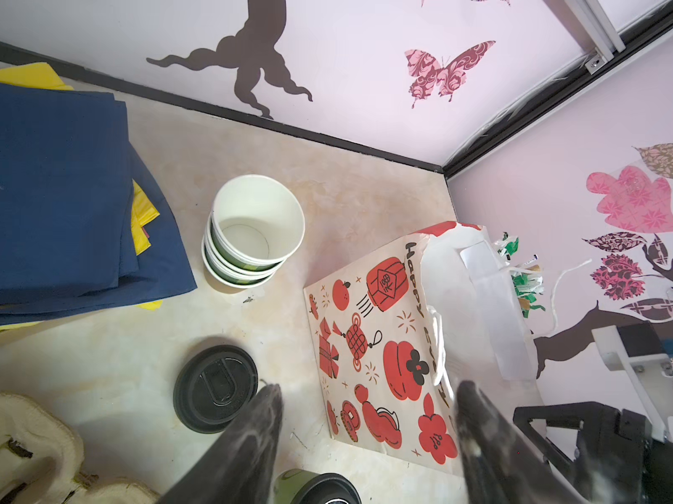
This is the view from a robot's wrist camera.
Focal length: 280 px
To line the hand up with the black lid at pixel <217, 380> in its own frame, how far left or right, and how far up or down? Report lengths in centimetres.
Left 17.1 cm / down 19.6 cm
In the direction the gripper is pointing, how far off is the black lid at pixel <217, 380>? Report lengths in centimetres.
16.5 cm
